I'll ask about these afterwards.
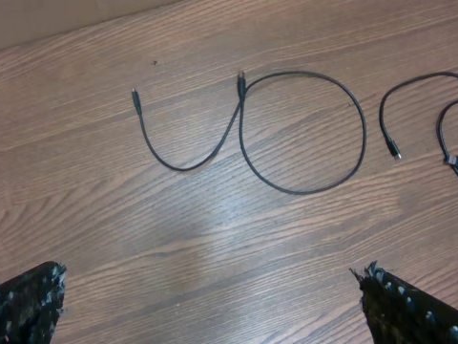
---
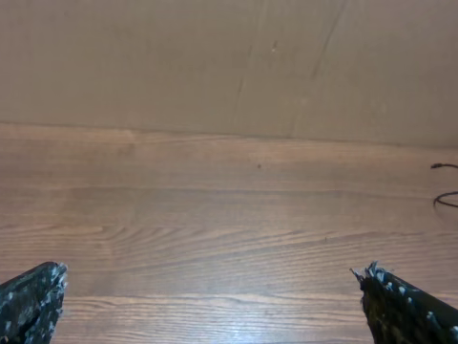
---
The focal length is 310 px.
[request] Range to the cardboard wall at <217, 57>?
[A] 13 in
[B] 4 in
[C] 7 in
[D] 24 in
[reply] D
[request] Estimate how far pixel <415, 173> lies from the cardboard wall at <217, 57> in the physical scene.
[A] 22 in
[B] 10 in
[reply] A
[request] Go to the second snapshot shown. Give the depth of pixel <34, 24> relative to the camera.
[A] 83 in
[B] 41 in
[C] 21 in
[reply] C
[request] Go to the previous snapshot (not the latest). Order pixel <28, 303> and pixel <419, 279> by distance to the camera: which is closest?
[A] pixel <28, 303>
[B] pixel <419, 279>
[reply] A
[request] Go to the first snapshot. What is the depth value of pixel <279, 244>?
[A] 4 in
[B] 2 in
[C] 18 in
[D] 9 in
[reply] C
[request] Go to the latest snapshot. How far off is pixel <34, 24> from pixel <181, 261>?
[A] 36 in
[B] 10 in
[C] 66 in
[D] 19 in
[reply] D
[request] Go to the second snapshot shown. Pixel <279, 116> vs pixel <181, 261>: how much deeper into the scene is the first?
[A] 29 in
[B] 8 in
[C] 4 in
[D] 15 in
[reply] B
